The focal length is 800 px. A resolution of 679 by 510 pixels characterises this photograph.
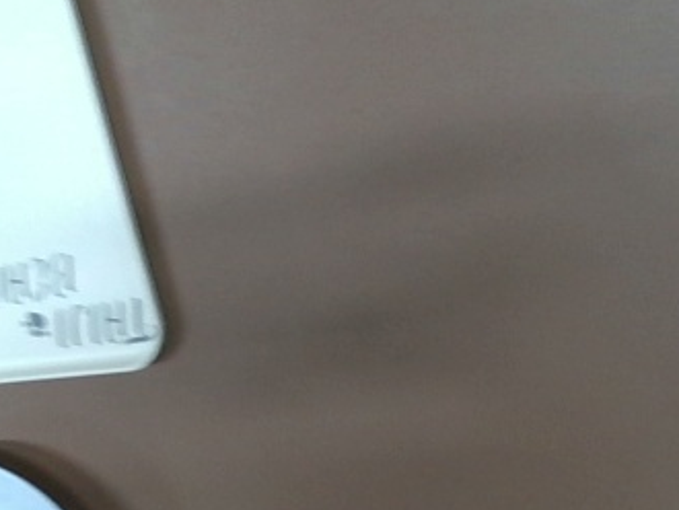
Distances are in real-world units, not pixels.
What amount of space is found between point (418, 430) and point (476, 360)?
0.061 meters

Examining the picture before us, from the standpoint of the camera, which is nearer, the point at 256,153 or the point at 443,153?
the point at 443,153

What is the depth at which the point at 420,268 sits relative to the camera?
0.465 m

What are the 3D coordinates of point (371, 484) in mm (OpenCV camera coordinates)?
(21, 151, 511)

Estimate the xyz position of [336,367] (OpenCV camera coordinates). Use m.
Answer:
(-0.002, 0.071, 0.498)

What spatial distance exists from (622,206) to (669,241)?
3.0cm

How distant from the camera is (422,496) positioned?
19.73 inches

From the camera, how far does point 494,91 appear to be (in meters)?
0.428

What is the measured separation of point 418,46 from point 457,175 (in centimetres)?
7.2

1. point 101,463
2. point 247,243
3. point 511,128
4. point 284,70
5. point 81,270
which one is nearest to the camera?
point 511,128

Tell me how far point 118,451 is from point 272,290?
0.609ft

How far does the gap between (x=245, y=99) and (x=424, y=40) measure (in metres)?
0.109

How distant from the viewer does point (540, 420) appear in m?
0.464

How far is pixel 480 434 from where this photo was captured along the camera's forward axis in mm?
478

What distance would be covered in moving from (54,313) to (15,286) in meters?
0.035

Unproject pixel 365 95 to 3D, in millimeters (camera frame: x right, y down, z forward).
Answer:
(14, -87, 450)

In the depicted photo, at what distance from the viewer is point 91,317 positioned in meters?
0.545

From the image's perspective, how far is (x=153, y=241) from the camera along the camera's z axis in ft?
1.695

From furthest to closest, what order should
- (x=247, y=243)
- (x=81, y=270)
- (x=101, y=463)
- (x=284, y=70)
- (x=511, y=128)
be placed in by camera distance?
1. (x=101, y=463)
2. (x=81, y=270)
3. (x=247, y=243)
4. (x=284, y=70)
5. (x=511, y=128)

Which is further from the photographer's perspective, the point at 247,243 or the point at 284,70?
the point at 247,243

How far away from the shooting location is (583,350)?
44.6 centimetres

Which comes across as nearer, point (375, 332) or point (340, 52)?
point (340, 52)

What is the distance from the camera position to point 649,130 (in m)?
0.409
